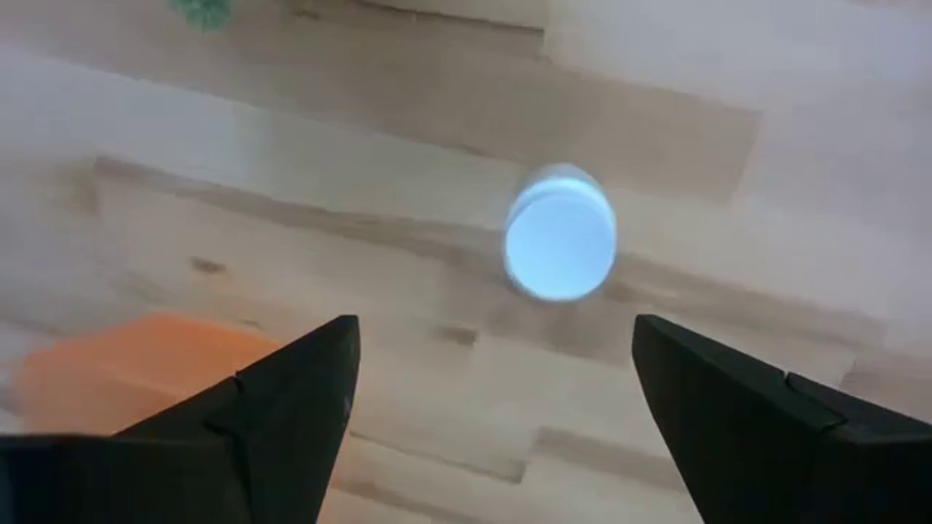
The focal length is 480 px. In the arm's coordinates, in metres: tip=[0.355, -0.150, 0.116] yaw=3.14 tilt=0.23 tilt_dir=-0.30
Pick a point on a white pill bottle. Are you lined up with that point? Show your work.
White pill bottle: pixel (561, 227)
Spot straight below the gripper: (528, 272)
Gap right in the image ≈ 0.009 m
Gap up in the image ≈ 0.015 m
Image right, in the arm's axes = (cos(yaw), sin(yaw)) = (cos(3.14), sin(3.14)) = (-1.000, 0.002)
Image up, in the arm's axes = (-sin(yaw), cos(yaw)) = (-0.002, -1.000)
Move = gap right * image right + gap up * image up = 0.009 * (-1.000, 0.002) + 0.015 * (-0.002, -1.000) = (-0.009, -0.015) m
Target = tip + move = (0.355, -0.150) + (-0.009, -0.015) = (0.346, -0.165) m
Distance to move = sqrt((-0.009)^2 + (-0.015)^2) = 0.017 m
Lined up (within 0.02 m)? 0.017 < 0.02, so yes
